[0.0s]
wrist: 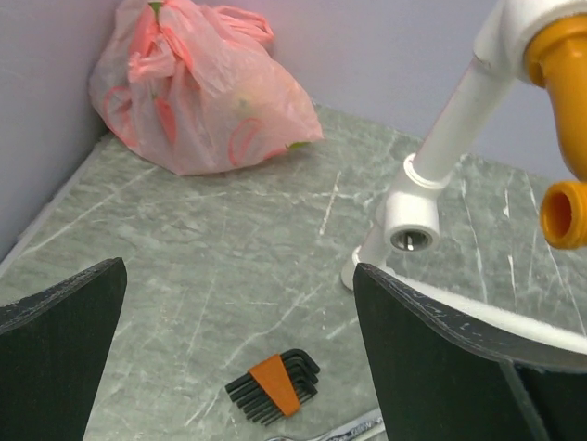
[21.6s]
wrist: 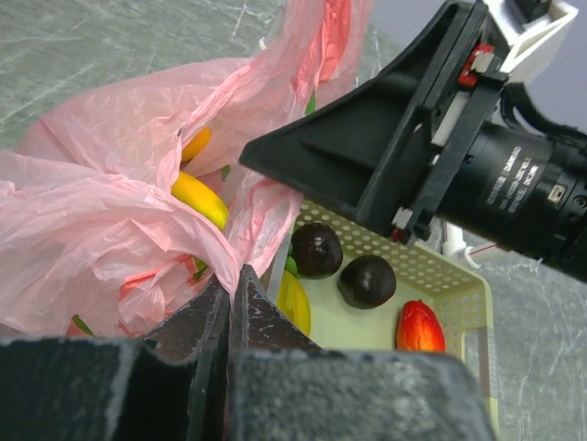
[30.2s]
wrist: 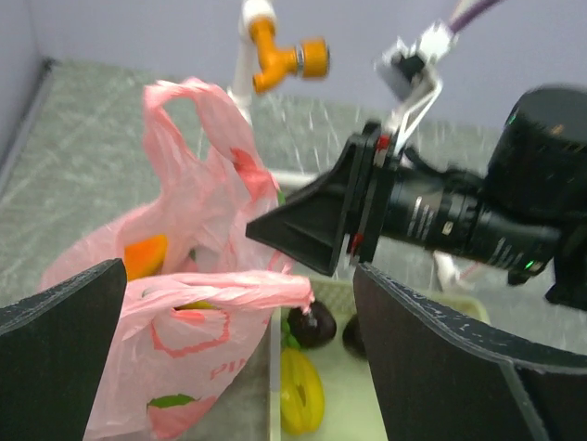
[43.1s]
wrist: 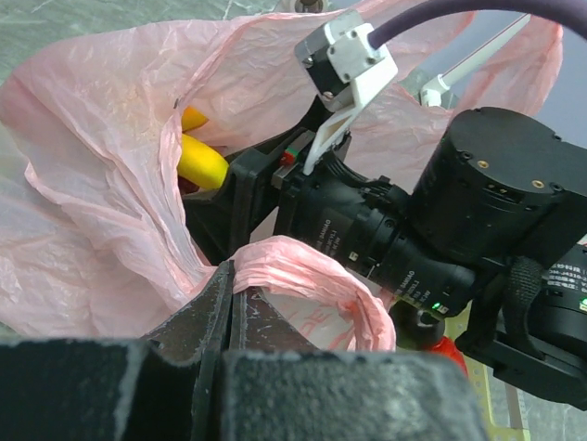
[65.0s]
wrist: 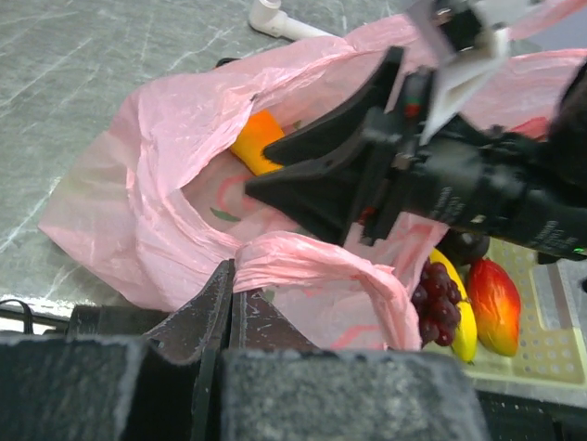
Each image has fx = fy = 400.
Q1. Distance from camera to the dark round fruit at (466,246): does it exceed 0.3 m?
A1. Yes

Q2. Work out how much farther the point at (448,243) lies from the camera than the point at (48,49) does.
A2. Approximately 0.09 m

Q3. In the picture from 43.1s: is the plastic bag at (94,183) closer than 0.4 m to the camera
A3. Yes

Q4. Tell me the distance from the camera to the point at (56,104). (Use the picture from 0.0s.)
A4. Approximately 0.41 m

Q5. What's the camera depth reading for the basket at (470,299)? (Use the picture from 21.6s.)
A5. Approximately 0.53 m

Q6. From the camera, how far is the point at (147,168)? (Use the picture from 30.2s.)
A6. Approximately 0.64 m

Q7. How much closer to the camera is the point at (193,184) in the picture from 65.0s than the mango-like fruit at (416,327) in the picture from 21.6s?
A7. 0.07 m

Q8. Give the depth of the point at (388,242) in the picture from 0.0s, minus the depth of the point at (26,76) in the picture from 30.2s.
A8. -0.37 m

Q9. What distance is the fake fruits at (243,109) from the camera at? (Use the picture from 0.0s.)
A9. Approximately 0.41 m

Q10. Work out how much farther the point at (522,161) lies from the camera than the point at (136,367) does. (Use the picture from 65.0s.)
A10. Approximately 0.18 m

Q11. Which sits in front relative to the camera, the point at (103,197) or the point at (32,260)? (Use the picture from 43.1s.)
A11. The point at (103,197)

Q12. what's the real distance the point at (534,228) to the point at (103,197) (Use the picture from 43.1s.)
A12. Approximately 0.22 m

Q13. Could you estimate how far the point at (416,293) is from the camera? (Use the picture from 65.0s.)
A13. Approximately 0.41 m

